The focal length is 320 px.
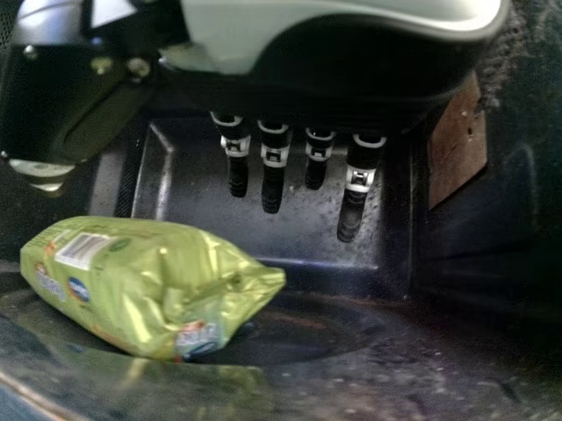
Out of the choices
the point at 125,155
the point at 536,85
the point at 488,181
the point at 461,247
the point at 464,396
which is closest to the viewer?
the point at 464,396

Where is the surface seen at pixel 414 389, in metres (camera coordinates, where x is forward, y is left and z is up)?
(0.062, -0.028, -0.046)

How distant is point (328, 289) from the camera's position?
0.979ft

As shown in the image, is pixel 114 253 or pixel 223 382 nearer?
pixel 223 382

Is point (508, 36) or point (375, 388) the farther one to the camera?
point (508, 36)

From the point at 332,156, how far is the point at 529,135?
0.259 metres

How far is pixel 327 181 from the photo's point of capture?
33.9 cm

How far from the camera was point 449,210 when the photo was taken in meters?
0.182

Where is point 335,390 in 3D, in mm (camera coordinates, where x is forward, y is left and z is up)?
(64, -10, -46)

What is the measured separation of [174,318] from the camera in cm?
8.4

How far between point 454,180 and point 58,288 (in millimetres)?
208

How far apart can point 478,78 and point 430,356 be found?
0.123 metres

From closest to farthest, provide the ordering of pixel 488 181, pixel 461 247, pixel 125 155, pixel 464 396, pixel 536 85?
pixel 464 396
pixel 536 85
pixel 488 181
pixel 461 247
pixel 125 155

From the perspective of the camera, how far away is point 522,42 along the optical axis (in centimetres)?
8.7

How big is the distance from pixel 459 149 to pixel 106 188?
1.053ft

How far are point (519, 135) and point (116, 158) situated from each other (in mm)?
352

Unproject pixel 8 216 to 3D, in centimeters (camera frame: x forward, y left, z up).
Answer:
(18.8, 22.1, -2.0)

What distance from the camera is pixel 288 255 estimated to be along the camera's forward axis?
12.97 inches

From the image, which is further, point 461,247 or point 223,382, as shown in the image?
point 461,247

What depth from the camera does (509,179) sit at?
4.07 inches

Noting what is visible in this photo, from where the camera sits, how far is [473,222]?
0.460 ft

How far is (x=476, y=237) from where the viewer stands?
0.445 feet

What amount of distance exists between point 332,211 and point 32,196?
284mm
